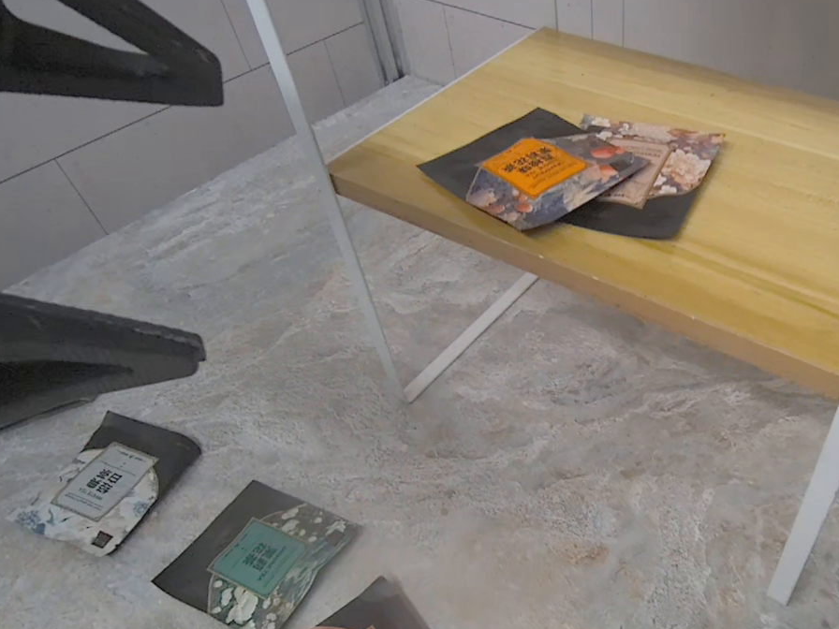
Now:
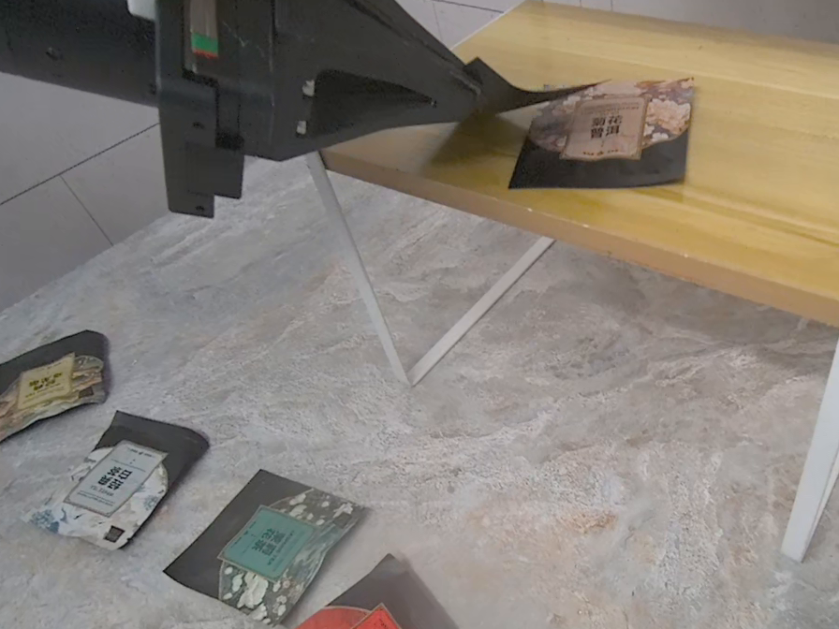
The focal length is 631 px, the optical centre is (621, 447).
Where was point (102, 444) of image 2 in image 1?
[92, 445]
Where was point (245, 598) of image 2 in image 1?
[234, 613]
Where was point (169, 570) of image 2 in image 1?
[158, 580]
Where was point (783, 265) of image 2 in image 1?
[786, 334]
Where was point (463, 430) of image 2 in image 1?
[459, 451]
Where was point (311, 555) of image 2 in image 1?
[302, 573]
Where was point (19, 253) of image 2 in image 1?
[9, 236]
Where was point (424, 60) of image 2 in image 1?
moved
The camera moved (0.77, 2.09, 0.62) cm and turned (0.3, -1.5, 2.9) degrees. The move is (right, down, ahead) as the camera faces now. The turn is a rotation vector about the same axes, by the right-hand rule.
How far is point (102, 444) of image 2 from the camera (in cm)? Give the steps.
Match in image 1: (92, 445)
Lens distortion: small
Without the rotation = (92, 445) rotated by (-0.3, 1.5, -2.9) degrees = (120, 474)
Disparity in y = 474 - 444 = 30 px
Pixels from centre = 474 - 447 = 27 px
Depth = (focal length * move down - pixels from centre * move ahead) / disparity = (631 * 2.09 - 27 * 0.62) / 30 = (1318.79 - 16.74) / 30 = 1302.05 / 30 = 43.4 cm
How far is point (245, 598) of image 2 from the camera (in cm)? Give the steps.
Match in image 1: (234, 613)
Lens distortion: small, but non-square pixels can throw off triangulation
Depth ≈ 36.1 cm
